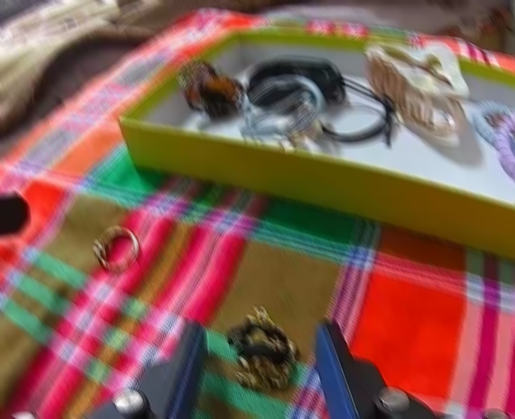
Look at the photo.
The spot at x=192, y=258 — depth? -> 15.4 cm
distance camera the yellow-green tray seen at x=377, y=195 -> 14.3 cm
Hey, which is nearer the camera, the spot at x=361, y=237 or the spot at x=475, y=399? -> The spot at x=475, y=399
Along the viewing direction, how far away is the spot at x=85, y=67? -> 43.7 cm
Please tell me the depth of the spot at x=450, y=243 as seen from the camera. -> 14.4 cm
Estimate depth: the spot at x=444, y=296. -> 12.6 cm
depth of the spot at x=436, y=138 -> 19.3 cm
